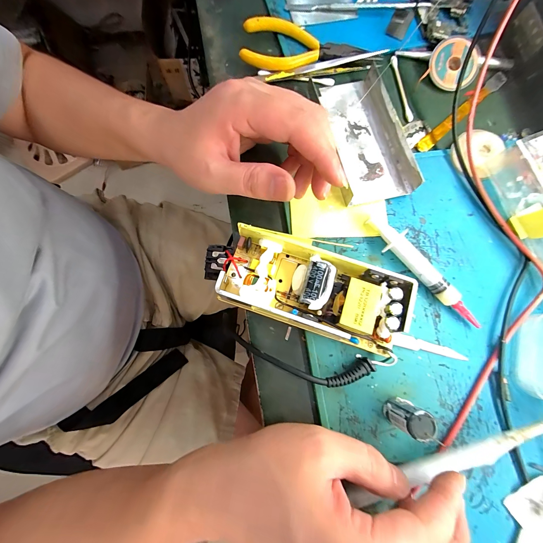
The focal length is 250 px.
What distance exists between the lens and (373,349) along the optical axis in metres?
0.180

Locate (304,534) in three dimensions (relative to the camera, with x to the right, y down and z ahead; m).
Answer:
(0.015, 0.122, 0.115)

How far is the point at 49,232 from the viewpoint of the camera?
0.247 metres

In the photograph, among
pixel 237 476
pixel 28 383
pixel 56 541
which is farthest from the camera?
pixel 28 383

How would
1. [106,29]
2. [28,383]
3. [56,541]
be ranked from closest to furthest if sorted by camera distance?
[56,541], [28,383], [106,29]

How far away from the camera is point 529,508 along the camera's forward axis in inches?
6.59

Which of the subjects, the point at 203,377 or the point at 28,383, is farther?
the point at 203,377

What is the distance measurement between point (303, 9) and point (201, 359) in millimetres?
498

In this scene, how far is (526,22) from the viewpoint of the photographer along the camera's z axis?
8.29 inches

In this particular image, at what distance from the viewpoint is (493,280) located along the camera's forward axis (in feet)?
0.666

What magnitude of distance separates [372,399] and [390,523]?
0.070m

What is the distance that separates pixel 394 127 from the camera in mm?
215

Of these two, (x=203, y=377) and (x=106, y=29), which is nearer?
(x=203, y=377)

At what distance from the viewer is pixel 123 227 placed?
14.66 inches

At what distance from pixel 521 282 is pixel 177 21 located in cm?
129.4

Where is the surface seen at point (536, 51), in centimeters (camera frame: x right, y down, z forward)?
(22.7, -18.9, 21.3)

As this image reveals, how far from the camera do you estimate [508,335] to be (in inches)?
7.55

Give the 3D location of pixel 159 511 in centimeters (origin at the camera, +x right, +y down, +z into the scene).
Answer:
(-6.7, 14.4, 14.9)

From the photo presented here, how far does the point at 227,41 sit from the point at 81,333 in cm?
32.8

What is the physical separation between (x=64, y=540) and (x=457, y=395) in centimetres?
28.7

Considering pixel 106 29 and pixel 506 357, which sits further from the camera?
pixel 106 29

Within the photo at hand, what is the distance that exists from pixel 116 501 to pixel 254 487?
11.6 cm

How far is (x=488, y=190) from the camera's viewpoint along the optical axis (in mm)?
213
